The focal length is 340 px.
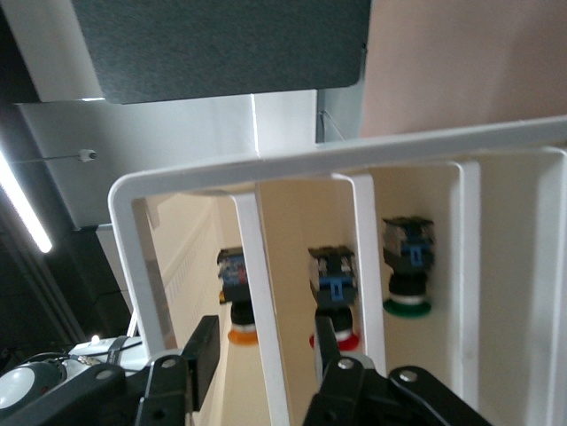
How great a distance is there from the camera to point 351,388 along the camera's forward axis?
100mm

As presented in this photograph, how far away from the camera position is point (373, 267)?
0.21m

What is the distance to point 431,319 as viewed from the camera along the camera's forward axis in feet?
0.90

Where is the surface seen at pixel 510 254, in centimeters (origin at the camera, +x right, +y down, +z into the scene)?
(16.6, 2.8, 25.1)

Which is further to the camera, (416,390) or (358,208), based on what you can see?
(358,208)

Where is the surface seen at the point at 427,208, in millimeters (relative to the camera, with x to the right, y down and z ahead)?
(109, -7, 265)

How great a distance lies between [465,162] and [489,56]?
16.8cm

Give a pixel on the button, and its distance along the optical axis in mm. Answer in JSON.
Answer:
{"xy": [235, 301], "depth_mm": 264}

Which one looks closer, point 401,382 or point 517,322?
point 401,382

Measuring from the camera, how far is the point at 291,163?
18.2 centimetres

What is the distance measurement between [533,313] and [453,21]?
28.9cm

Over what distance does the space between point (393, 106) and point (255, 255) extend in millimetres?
404

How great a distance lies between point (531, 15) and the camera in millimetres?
257

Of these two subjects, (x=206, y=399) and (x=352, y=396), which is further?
(x=206, y=399)

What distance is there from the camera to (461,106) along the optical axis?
0.35m

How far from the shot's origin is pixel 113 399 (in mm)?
103

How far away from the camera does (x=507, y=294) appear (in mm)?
260

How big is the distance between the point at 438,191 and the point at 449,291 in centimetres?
7.2
